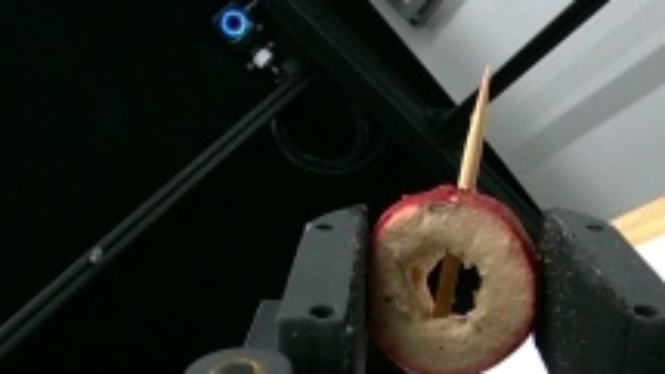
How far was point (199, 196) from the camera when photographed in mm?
1409

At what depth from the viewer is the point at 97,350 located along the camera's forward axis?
1.221m

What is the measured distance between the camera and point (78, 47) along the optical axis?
140.6 cm

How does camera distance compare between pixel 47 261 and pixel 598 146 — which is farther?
pixel 598 146

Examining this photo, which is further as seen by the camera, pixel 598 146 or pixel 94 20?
pixel 598 146

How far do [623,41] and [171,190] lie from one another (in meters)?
1.081

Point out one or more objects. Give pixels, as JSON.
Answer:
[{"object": "cored red fruit ring", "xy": [453, 285]}]

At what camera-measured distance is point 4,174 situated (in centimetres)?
127.0

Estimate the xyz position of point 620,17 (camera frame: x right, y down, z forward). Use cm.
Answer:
(67.5, -39.8, 153.5)

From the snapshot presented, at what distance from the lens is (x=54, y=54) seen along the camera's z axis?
1382mm

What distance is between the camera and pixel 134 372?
1.242 meters

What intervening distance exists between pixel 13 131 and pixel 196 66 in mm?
395

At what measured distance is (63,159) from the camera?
132.4 centimetres

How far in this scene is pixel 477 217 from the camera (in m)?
0.102

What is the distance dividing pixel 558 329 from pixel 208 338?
1.291m

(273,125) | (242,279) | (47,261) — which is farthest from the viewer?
(273,125)

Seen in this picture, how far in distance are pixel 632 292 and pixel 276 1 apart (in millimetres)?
1491

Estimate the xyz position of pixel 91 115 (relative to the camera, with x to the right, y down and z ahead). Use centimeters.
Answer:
(-46.6, -13.6, 137.5)
